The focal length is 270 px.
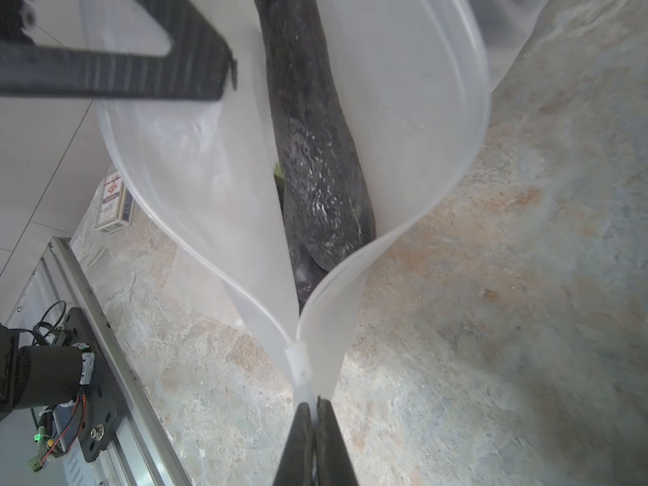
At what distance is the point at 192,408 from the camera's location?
0.820ft

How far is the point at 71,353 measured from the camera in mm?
312

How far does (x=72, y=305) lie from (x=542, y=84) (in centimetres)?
60.0

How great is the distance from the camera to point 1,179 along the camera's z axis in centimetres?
44.2

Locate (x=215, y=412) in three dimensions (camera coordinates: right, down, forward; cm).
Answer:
(-9.9, 14.4, 23.7)

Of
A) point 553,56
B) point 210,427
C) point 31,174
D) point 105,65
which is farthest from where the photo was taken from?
point 31,174

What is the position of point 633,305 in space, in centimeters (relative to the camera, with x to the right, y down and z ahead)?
(15.9, 3.0, 14.6)

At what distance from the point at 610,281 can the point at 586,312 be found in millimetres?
20

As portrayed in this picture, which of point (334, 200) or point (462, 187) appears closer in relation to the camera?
point (334, 200)

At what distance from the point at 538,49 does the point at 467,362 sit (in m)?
0.21

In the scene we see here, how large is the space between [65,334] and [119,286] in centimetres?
9.5

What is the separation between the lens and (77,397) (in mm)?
309

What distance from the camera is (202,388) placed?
25.1 centimetres

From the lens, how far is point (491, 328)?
168mm

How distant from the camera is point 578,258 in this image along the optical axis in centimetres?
16.1

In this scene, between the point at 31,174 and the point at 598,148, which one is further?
the point at 31,174

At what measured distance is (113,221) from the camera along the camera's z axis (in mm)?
386

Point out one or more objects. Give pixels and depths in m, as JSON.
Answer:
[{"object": "eggplant", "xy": [314, 168], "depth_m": 0.121}]
